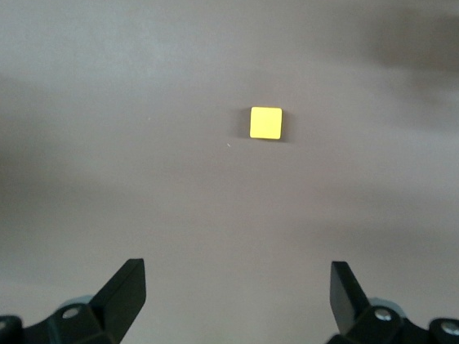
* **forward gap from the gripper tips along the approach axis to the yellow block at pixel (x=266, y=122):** 371 mm
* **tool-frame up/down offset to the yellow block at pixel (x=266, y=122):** Up by 70 mm
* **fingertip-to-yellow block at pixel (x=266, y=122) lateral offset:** Right by 22 mm
